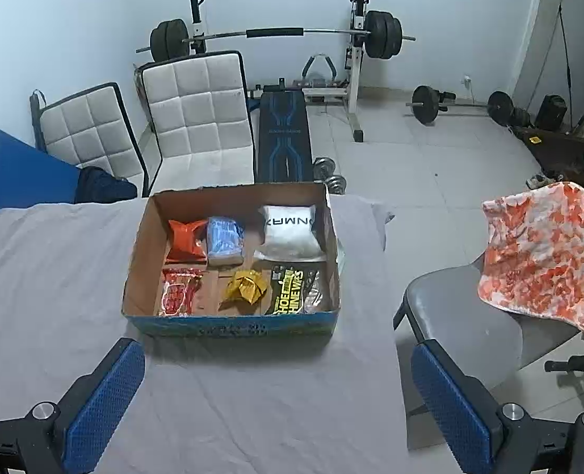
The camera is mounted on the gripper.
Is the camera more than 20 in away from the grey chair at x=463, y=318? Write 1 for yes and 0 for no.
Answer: 1
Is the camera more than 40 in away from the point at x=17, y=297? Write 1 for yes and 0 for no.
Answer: 0
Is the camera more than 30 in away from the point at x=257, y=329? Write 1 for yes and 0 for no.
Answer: 0
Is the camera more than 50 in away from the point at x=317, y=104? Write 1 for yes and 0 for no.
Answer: 1
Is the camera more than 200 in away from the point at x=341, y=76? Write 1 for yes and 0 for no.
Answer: 0
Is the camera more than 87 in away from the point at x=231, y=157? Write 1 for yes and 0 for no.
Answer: 0
